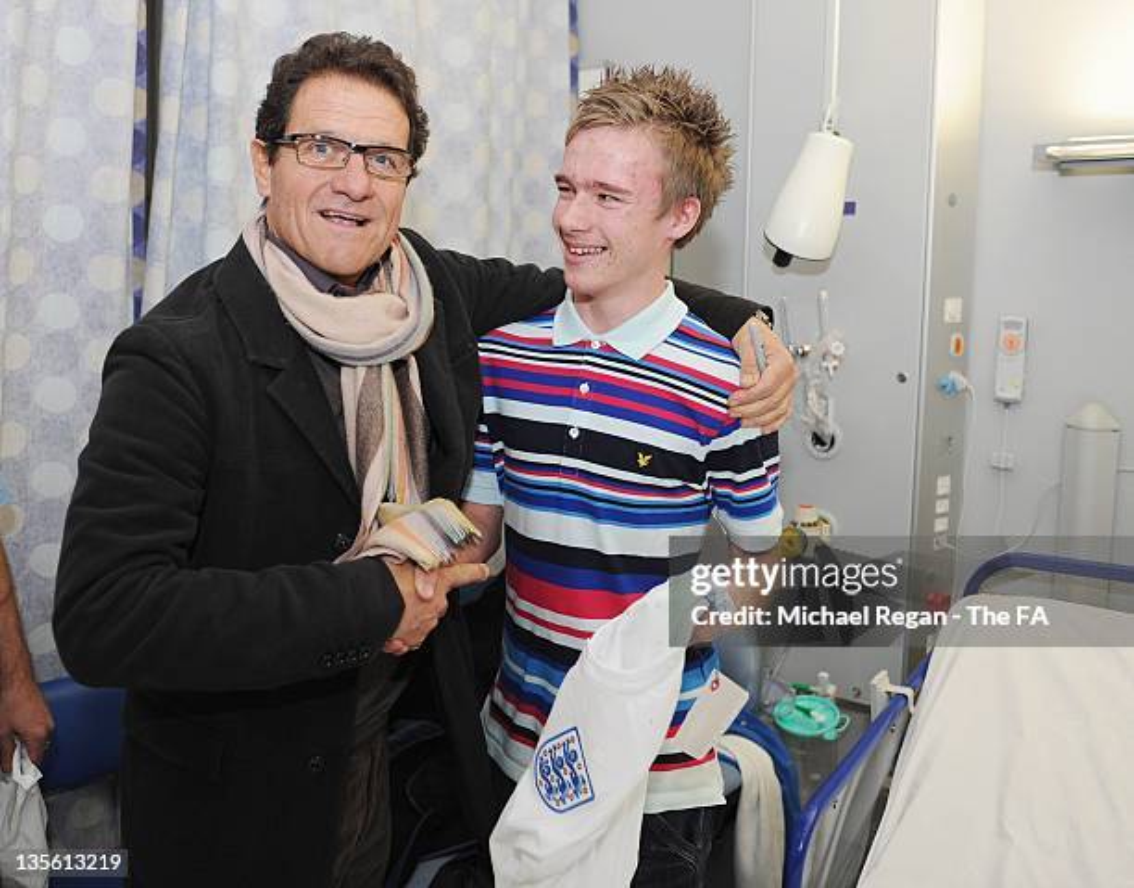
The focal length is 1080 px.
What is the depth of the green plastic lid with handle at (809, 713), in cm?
282.2
